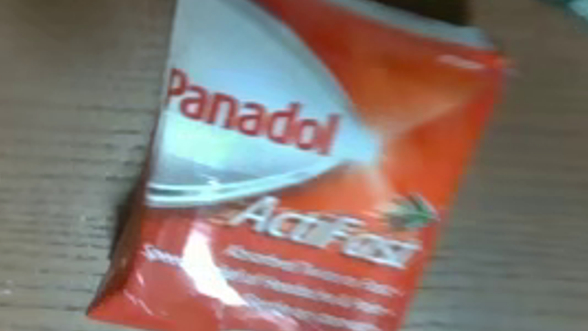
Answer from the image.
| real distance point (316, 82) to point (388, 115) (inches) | 0.7 |
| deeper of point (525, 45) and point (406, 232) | point (525, 45) |
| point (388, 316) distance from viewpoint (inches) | 6.4 |
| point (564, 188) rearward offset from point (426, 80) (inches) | 1.8 |
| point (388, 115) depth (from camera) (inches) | 5.8 |
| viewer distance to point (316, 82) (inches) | 5.7 |
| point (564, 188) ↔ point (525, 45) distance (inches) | 1.6 |
